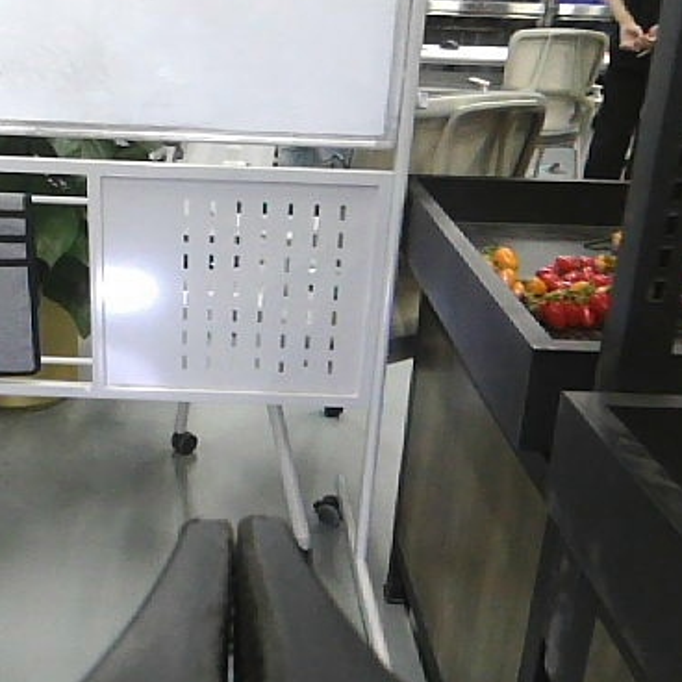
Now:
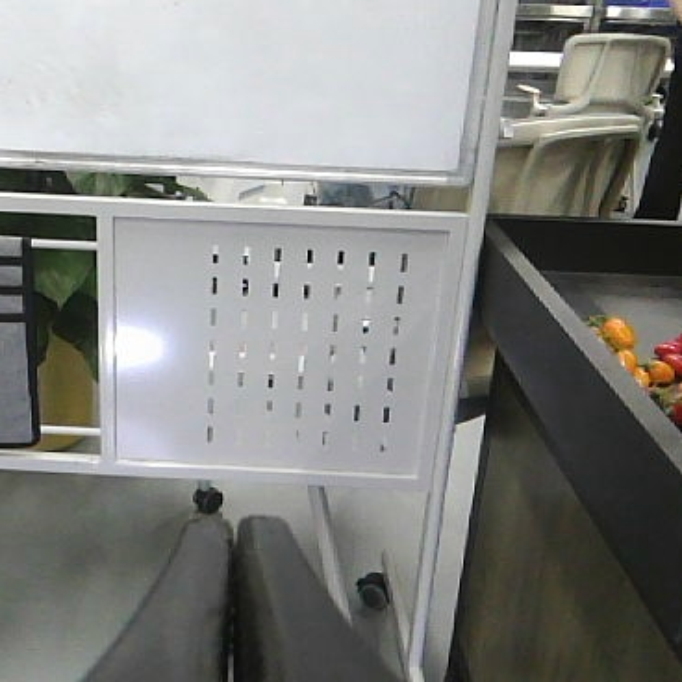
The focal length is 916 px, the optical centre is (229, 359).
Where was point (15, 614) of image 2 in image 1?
[16, 535]
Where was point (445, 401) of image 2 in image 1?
[380, 331]
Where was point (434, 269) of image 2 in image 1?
[367, 218]
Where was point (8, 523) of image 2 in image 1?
[5, 464]
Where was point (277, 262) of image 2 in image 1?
[238, 213]
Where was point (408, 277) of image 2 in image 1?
[346, 225]
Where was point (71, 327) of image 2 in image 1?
[59, 287]
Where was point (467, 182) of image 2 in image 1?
[392, 145]
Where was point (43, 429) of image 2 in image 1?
[43, 359]
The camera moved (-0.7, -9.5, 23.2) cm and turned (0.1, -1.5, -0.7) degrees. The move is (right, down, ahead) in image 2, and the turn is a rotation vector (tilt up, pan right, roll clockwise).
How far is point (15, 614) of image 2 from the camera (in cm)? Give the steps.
In image 1: (16, 535)
Lens distortion: small
Corrected for the turn = (16, 535) rotated by (-0.1, 1.5, 0.7) degrees = (39, 533)
Parallax in y = 533 - 614 = -81 px
Pixels from centre = 533 - 359 = 174 px
Depth = (focal length * move down - pixels from centre * move ahead) / parallax = (916 * (-9.5) - 174 * 23.2) / (-81) = (-8702 - 4036.8) / (-81) = -12738.8 / (-81) = 157.3 cm
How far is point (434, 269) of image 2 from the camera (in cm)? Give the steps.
In image 1: (367, 218)
Lens distortion: small
Corrected for the turn = (367, 218) rotated by (-0.1, 1.5, 0.7) degrees = (393, 221)
Parallax in y = 221 - 269 = -48 px
Pixels from centre = 221 - 359 = -138 px
Depth = (focal length * move down - pixels from centre * move ahead) / parallax = (916 * (-9.5) - (-138) * 23.2) / (-48) = (-8702 - (-3201.6)) / (-48) = -5500.4 / (-48) = 114.6 cm
